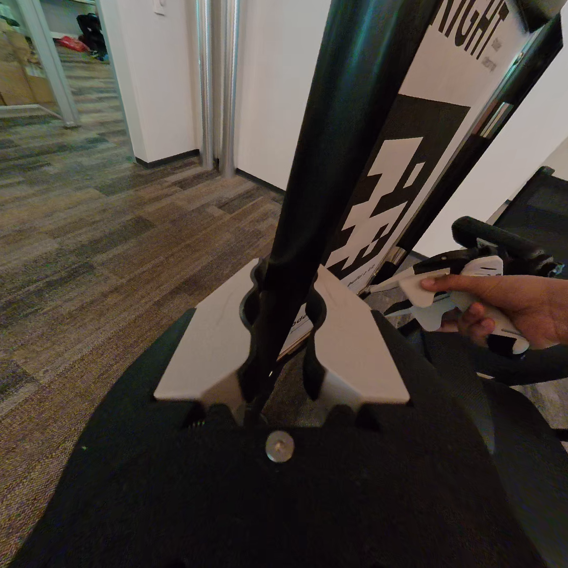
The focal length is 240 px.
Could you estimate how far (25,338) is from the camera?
1.034m

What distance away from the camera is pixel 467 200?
1706 millimetres

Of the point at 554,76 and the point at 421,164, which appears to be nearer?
the point at 421,164

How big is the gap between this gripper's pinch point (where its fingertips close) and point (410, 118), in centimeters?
10.4

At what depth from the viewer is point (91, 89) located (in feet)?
10.798

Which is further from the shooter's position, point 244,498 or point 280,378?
point 280,378

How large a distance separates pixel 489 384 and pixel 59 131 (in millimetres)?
3698

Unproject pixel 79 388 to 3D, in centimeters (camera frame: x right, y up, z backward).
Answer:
(-82.3, -42.1, -95.7)

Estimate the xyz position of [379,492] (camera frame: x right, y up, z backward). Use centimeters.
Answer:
(1.8, -3.8, -4.4)

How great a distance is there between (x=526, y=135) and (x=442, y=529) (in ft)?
7.050

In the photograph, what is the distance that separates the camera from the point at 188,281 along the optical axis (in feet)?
4.713

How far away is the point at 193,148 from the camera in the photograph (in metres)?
2.506

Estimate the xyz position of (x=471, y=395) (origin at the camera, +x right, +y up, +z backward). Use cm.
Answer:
(33.5, -19.9, -42.6)

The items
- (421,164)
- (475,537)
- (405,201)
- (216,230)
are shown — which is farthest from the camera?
(216,230)

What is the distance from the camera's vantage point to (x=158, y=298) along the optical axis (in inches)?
51.63

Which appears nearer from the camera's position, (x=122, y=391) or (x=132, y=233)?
(x=122, y=391)

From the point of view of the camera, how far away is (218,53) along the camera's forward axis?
6.065 ft

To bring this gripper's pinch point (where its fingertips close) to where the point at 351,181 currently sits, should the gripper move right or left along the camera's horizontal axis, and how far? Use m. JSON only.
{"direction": "right", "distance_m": 0.023}

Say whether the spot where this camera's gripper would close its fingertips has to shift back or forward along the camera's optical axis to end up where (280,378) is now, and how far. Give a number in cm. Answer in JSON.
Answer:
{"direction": "forward", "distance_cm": 101.0}

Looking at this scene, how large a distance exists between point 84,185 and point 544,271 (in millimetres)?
2529

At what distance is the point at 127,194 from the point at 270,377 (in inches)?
85.57

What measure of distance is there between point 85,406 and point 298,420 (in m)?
0.852

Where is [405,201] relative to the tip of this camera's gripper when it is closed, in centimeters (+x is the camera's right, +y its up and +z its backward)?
(10.9, 6.0, -6.1)

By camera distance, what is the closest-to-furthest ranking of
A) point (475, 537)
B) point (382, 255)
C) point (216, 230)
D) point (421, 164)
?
point (475, 537) → point (421, 164) → point (382, 255) → point (216, 230)

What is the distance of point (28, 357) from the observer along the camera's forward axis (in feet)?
3.252

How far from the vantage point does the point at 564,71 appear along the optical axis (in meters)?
1.210

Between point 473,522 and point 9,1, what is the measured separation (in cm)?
432.4
